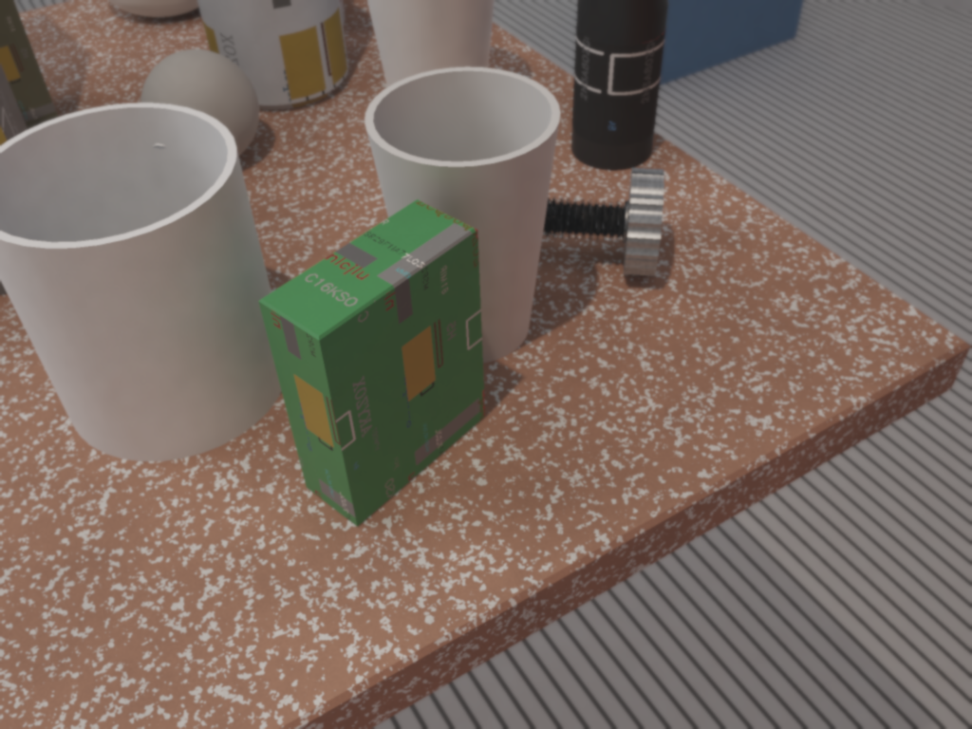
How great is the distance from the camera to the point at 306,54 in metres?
0.530

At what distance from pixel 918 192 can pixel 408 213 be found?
188.4 cm

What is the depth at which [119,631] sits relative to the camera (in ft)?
1.014

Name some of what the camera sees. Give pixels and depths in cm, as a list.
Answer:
- bolt [618,220]: 41.5 cm
- box [381,356]: 29.9 cm

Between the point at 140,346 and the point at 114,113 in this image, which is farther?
the point at 114,113

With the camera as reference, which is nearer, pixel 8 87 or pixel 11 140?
pixel 11 140

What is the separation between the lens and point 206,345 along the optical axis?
0.334 metres

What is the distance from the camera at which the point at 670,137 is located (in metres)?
2.111

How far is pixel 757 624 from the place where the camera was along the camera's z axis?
123.9cm

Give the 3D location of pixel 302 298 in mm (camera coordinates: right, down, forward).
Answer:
(-56, -20, 285)

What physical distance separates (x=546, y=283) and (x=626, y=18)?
0.429 ft

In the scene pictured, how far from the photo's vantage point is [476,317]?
33.3 centimetres

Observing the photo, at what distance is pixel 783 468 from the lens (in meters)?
0.368

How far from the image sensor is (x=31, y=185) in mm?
348

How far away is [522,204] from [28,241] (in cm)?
16.3

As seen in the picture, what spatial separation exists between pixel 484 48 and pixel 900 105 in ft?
6.530

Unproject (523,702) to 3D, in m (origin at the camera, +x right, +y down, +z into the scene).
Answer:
(0.047, 0.422, 1.169)

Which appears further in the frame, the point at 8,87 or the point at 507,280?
the point at 8,87
